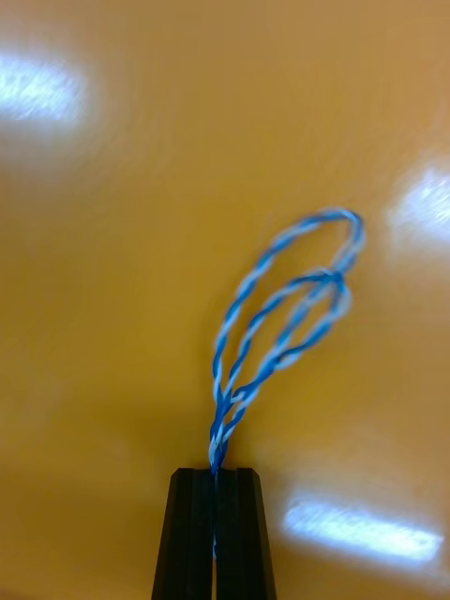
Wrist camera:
1. the camera and pixel (193, 298) more than 7 in apart? Return a boolean.
false
2. Does pixel (91, 563) or pixel (77, 46) sit farther from the camera?
pixel (91, 563)
3. Estimate depth: pixel (394, 281).
around 3.5 in
4. Find the distance between pixel (311, 356) and pixel (344, 322).
around 0.5 in
